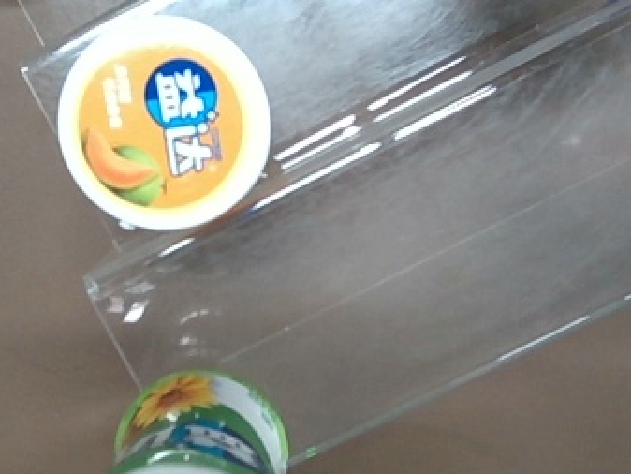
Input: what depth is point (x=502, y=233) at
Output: 21.6 cm
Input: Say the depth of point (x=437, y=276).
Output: 21.6 cm
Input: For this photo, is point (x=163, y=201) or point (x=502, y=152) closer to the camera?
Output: Point (x=163, y=201)
